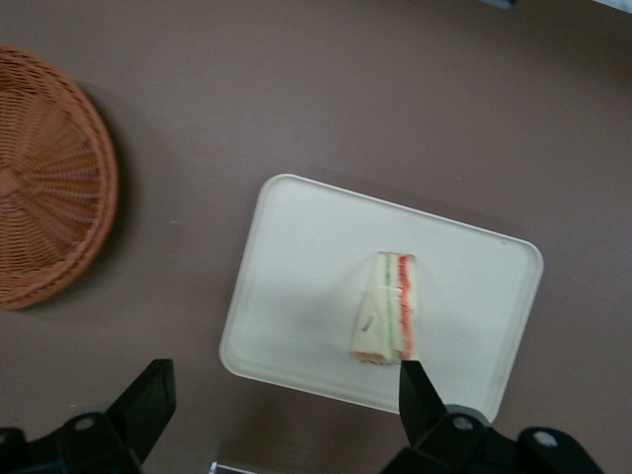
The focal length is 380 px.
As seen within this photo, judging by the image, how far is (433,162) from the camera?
0.487 meters

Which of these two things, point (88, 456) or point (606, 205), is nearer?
point (88, 456)

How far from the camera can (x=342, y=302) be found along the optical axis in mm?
494

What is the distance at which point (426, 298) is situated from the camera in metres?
0.497

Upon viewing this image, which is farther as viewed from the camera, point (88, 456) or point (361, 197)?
point (361, 197)

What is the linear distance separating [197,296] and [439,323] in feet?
1.032

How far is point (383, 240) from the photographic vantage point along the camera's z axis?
490mm

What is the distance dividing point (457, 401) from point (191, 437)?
35.6 cm

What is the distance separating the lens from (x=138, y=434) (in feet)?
0.390

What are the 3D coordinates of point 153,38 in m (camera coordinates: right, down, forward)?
(-0.200, -0.248, 0.461)

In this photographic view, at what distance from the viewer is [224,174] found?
477 mm

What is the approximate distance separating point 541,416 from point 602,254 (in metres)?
0.233

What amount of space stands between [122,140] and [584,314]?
2.088 feet

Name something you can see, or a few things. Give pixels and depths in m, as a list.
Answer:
- sandwich (389, 310): 0.482 m
- round brown wicker basket (44, 178): 0.454 m
- cream tray (307, 267): 0.489 m

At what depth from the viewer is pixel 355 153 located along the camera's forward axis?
1.584ft

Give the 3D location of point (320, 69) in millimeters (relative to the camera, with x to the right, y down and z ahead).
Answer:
(2, -214, 473)

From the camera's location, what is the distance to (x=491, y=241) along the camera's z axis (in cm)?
49.6

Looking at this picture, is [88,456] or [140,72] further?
[140,72]
